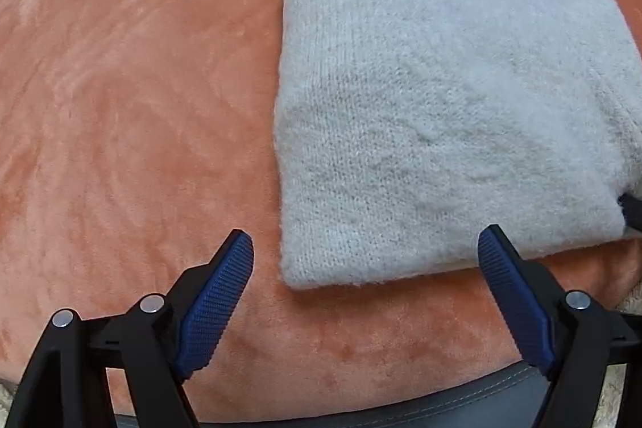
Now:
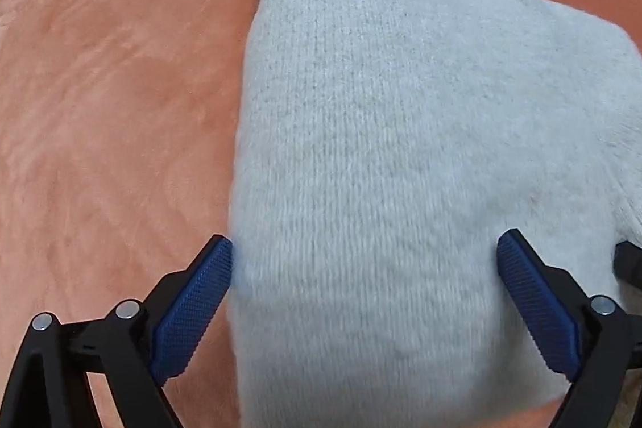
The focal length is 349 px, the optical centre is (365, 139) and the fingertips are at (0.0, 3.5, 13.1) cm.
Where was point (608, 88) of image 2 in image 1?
[572, 4]
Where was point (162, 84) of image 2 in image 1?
[204, 14]
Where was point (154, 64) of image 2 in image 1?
[196, 1]
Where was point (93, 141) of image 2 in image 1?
[142, 58]
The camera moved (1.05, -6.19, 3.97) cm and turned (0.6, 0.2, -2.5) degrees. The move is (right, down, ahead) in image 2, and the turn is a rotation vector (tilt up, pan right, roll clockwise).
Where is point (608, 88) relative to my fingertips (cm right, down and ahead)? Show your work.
Match in image 1: (572, 4)
Lens distortion: too large to triangulate
Estimated depth: about 17.7 cm
Right of the camera: about 15.1 cm
Down from the camera: about -3.2 cm
From the fingertips = (right, down, depth) - fingertips = (15.1, -3.2, 17.7) - (0.0, 3.5, 13.1) = (15.1, -6.7, 4.6) cm
Is that point where the fingertips would close? no
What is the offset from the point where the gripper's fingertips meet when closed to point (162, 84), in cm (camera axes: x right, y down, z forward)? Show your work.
Match in image 1: (204, 14)
Lens distortion: too large to triangulate
Estimated depth: about 18.8 cm
Right of the camera: about -12.6 cm
Down from the camera: about -3.4 cm
From the fingertips = (right, down, depth) - fingertips = (-12.6, -3.4, 18.8) - (0.0, 3.5, 13.1) = (-12.6, -6.9, 5.7) cm
Is that point where the fingertips would close? no
